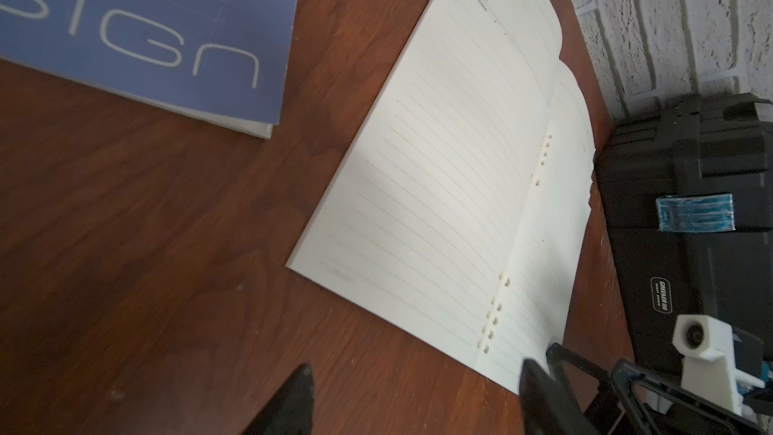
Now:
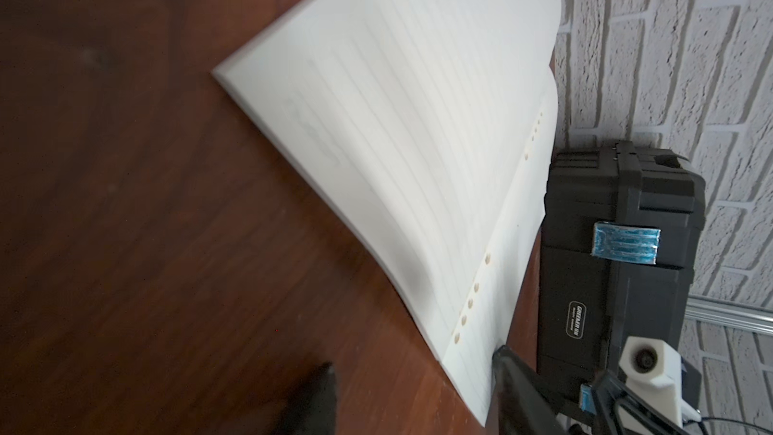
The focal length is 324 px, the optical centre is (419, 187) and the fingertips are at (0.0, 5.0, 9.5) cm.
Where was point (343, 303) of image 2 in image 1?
[380, 345]
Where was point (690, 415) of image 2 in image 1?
[748, 381]
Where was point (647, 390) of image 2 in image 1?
[701, 363]
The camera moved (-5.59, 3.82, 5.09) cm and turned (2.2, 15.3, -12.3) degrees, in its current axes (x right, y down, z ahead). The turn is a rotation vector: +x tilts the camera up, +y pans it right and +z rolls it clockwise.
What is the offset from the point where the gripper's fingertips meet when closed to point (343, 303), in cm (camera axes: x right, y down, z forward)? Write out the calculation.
Same point in image 1: (380, 345)
Lens distortion: small
Without the rotation = (380, 345) rotated by (-2.2, -15.3, 12.3) degrees = (247, 352)
Parallax in x = 247 - 343 = -96 px
Pixels from centre = 247 - 419 = -172 px
Depth = (focal length × move right - pixels from centre × move ahead) / parallax = (324 × (-5.59) - (-172) × 5.09) / (-96) = (-1811.16 - (-875.48)) / (-96) = -935.68 / (-96) = 9.7 cm
Right of the camera ≈ -2.3 cm
Down from the camera ≈ 3.3 cm
Offset = (right, down, depth) - fingertips = (-2.3, 3.3, 9.7) - (0.0, 5.0, 9.5) = (-2.3, -1.7, 0.2) cm
Would the fingertips close on that exact spot? maybe
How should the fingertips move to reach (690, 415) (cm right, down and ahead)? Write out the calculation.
Same point in image 1: (748, 381)
Lens distortion: small
Without the rotation = (748, 381) rotated by (-2.2, -15.3, 12.3) degrees = (574, 409)
Parallax in x = 574 - 690 = -116 px
Pixels from centre = 574 - 419 = 155 px
Depth = (focal length × move right - pixels from centre × move ahead) / parallax = (324 × (-5.59) - 155 × 5.09) / (-116) = (-1811.16 - 788.95) / (-116) = -2600.11 / (-116) = 22.4 cm
Right of the camera ≈ 18.9 cm
Down from the camera ≈ 14.8 cm
Offset = (right, down, depth) - fingertips = (18.9, 14.8, 22.4) - (0.0, 5.0, 9.5) = (18.9, 9.8, 12.9) cm
Would the fingertips close on that exact spot? no
